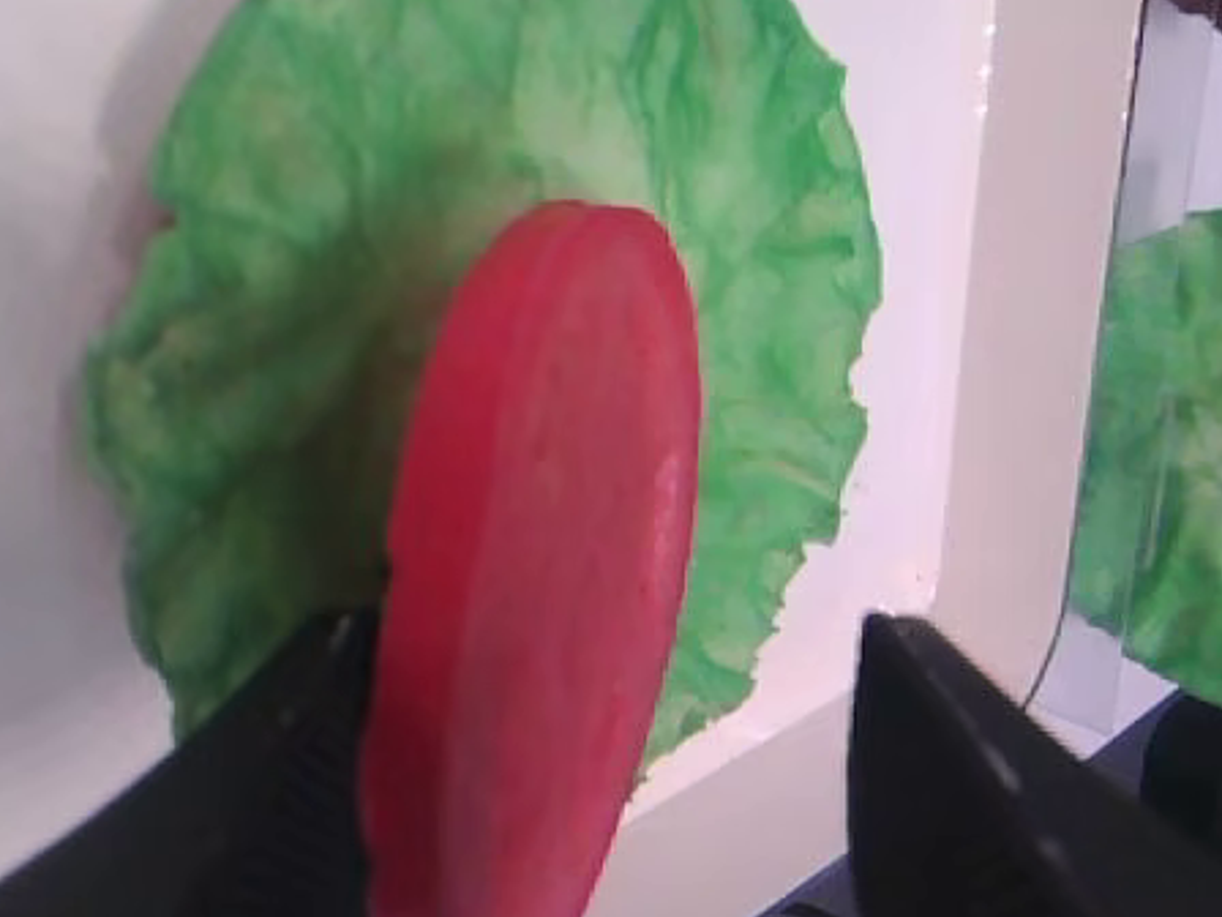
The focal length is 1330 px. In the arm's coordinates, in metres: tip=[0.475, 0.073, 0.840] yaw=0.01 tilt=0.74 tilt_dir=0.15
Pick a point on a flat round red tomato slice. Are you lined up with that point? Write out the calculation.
Flat round red tomato slice: pixel (530, 609)
Going straight down, the gripper lands at: (572, 639)
Error right in the image ≈ -0.008 m
Error up in the image ≈ 0.007 m
Image right, in the arm's axes = (cos(yaw), sin(yaw)) = (cos(0.01), sin(0.01)) = (1.000, 0.010)
Image up, in the arm's axes = (-sin(yaw), cos(yaw)) = (-0.010, 1.000)
Move = error right × image right + error up × image up = -0.008 × (1.000, 0.010) + 0.007 × (-0.010, 1.000) = (-0.008, 0.007) m
Goal = tip + move = (0.475, 0.073) + (-0.008, 0.007) = (0.467, 0.080) m
Distance to move = √((-0.008)² + 0.007²) = 0.011 m
Lined up (within 0.02 m)? 0.011 < 0.02, so yes
